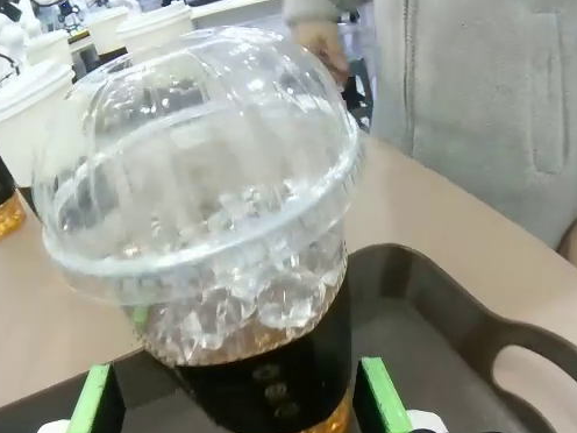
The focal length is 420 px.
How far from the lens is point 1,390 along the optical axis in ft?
0.790

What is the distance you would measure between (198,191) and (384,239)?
0.786ft

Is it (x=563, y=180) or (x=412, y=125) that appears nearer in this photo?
(x=563, y=180)

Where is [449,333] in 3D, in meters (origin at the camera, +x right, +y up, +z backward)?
(0.091, -0.065, -0.220)

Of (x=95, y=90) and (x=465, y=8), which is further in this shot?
(x=465, y=8)

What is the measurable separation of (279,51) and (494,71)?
322 millimetres

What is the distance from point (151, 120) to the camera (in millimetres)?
88

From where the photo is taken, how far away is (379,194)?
1.151 ft

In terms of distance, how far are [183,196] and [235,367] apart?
4.9 cm

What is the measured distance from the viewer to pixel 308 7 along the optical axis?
51.0 centimetres

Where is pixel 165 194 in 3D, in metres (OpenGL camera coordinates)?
(-0.025, 0.005, -0.084)

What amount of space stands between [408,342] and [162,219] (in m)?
0.185

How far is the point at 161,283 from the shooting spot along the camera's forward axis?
82mm

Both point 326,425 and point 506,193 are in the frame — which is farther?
point 506,193

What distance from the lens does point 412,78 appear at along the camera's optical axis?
420mm

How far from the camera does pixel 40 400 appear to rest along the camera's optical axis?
0.200m

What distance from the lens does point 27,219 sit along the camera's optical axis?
1.446 feet

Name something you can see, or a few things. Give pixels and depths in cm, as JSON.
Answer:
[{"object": "cup", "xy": [223, 242], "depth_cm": 8.2}]
